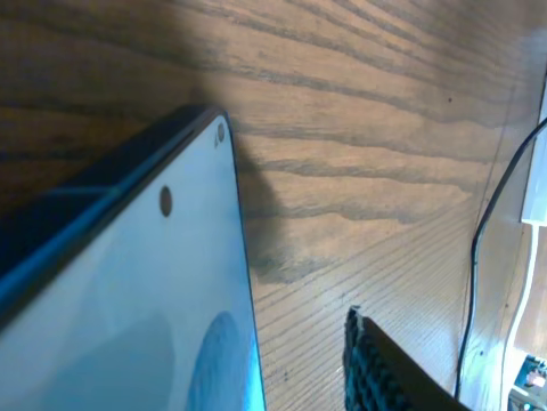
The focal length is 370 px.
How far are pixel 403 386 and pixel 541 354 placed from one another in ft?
3.11

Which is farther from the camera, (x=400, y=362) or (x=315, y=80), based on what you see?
(x=315, y=80)

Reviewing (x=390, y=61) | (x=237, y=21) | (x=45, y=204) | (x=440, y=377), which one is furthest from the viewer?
(x=440, y=377)

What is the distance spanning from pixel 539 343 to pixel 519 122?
681 millimetres

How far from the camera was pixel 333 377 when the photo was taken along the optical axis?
156 mm

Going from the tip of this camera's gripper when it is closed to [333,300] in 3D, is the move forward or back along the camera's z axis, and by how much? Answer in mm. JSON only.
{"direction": "forward", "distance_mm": 49}

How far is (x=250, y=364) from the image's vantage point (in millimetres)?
110

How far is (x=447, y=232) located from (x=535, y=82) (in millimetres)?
219

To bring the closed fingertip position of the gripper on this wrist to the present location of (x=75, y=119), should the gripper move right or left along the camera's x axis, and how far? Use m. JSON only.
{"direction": "left", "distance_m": 0.036}

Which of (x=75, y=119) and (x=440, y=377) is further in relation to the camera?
(x=440, y=377)

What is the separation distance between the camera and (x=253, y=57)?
0.09 m

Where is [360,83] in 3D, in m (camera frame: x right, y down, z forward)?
(0.031, -0.043, 0.130)

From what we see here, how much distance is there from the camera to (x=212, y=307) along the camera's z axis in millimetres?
87

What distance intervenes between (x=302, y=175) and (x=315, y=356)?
73 mm

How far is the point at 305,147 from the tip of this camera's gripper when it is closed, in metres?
0.06

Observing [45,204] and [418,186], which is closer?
[45,204]

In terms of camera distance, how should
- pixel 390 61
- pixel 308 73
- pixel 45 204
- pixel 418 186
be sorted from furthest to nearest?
pixel 418 186 → pixel 390 61 → pixel 308 73 → pixel 45 204

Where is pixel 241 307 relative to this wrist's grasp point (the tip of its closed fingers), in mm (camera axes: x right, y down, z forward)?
(-9, -6, 7)

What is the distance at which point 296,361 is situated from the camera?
0.13 meters

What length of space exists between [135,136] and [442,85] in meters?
0.16

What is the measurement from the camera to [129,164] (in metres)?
0.07

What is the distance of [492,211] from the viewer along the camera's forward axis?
1.001ft

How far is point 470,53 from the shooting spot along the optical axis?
0.20 meters

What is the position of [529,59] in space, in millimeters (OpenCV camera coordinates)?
(218, -124, 309)

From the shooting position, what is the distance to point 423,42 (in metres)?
0.16

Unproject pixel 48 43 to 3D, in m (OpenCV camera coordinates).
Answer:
(-0.037, -0.027, 0.061)
